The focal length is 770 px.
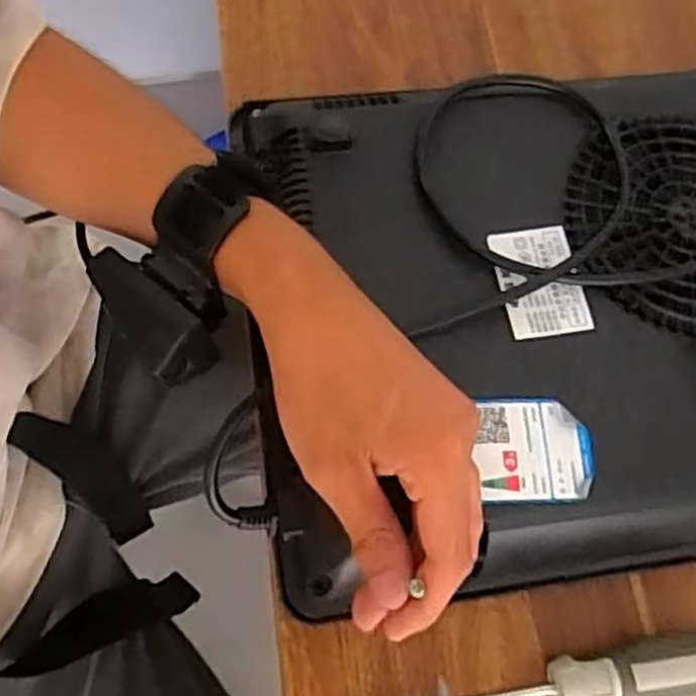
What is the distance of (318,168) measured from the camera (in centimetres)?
37.8

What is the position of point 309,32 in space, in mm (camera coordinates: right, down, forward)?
(-26, -204, 471)

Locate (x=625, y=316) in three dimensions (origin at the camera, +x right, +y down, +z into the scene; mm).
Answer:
(134, -19, 386)

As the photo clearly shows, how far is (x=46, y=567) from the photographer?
49.8 centimetres

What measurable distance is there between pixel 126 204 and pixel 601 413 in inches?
9.62

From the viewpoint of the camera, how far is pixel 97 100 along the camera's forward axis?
0.345 m

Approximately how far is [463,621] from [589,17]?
36.8 centimetres

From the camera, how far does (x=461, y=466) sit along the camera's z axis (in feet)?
0.939

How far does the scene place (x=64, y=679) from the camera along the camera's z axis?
20.37 inches

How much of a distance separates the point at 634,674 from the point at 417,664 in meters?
0.095

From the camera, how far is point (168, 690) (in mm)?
557

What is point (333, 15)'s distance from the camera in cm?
47.6

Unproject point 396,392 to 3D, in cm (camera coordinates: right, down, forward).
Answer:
(1.7, 1.4, 29.3)

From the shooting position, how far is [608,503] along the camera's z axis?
1.183 feet

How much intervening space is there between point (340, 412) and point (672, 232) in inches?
8.56

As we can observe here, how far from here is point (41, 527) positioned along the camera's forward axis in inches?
19.23
